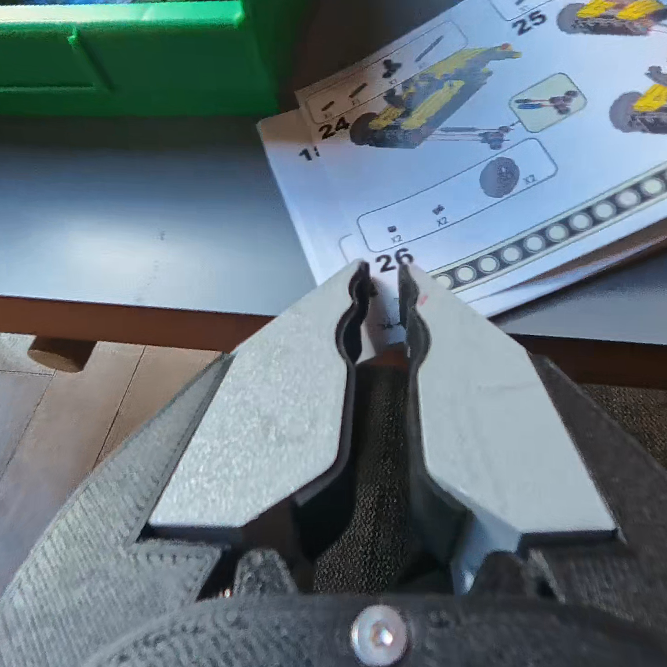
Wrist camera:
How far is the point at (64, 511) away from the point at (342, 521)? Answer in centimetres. 4.0 cm.
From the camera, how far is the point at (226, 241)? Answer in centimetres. 17.5 cm.
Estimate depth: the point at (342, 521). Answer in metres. 0.077 m.
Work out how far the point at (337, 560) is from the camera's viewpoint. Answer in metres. 0.744 m.
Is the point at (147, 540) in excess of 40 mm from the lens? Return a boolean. True
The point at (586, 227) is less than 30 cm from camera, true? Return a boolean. True
